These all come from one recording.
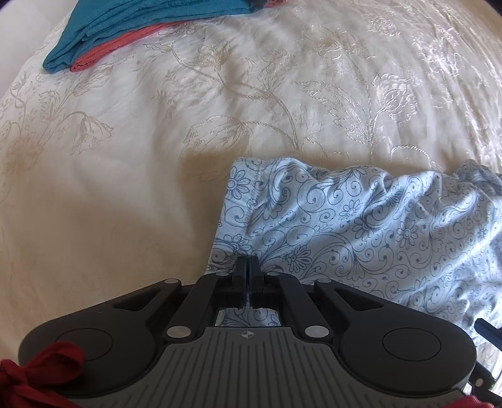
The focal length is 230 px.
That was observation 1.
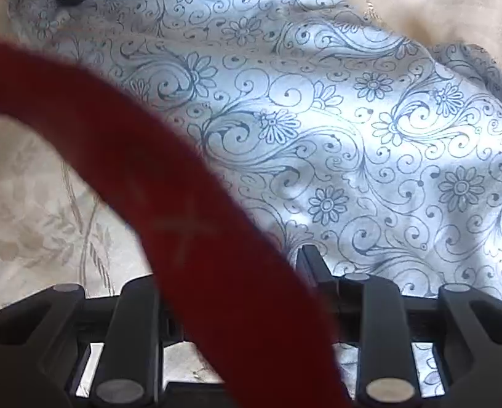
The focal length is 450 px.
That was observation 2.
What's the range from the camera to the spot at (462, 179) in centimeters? 20.3
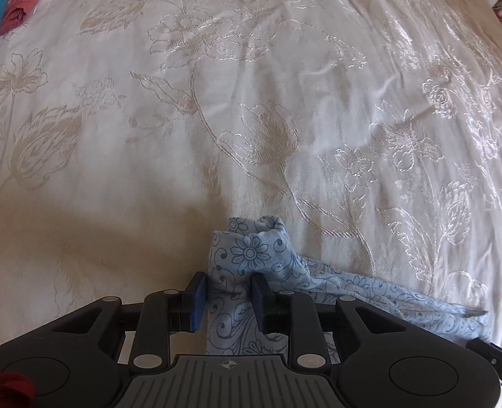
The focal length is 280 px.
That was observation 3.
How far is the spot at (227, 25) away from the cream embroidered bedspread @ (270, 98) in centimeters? 8.1
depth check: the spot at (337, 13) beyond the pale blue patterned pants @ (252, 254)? yes
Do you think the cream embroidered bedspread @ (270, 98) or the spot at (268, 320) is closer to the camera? spot at (268, 320)
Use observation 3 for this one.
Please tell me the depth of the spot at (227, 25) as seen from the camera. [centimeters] 19.5
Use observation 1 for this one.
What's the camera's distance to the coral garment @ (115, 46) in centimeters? 20.7
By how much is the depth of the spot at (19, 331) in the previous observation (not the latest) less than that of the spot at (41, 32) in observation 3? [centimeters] 8.3
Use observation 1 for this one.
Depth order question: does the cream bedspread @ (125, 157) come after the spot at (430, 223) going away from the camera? yes
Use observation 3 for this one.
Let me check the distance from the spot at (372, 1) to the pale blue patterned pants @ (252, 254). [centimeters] 37.1
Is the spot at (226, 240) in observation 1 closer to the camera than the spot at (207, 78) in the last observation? yes
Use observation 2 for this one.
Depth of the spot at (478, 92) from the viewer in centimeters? 21.3
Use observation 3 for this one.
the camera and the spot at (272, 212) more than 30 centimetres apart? no
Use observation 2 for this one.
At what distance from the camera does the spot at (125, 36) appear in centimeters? 22.4
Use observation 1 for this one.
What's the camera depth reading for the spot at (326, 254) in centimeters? 13.9
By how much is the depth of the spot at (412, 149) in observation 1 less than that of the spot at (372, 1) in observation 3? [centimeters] 11.1
